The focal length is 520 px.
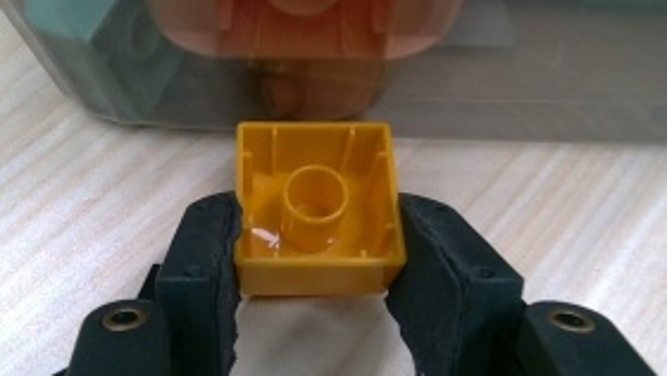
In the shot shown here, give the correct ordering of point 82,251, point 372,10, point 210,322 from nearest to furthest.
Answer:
point 210,322
point 372,10
point 82,251

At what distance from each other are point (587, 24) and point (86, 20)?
0.092 metres

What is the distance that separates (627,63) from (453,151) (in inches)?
1.66

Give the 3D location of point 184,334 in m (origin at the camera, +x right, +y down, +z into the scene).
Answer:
(-0.021, 0.020, 0.069)

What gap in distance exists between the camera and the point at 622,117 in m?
0.130

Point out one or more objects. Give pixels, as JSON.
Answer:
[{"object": "yellow-orange brick", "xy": [318, 210]}]

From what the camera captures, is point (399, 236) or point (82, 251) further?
point (82, 251)

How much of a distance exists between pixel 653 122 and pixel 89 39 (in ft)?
0.424

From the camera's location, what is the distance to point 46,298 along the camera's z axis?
108mm

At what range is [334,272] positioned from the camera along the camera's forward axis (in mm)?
87

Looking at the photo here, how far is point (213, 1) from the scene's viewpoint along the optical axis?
88mm

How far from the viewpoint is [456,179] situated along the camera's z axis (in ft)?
0.444

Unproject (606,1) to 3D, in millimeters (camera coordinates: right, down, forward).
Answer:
(46, -32, 95)

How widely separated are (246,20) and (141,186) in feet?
0.178

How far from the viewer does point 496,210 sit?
133 millimetres

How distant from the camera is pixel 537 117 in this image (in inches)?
5.08

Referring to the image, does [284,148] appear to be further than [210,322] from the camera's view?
Yes

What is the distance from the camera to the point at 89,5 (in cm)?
9.1
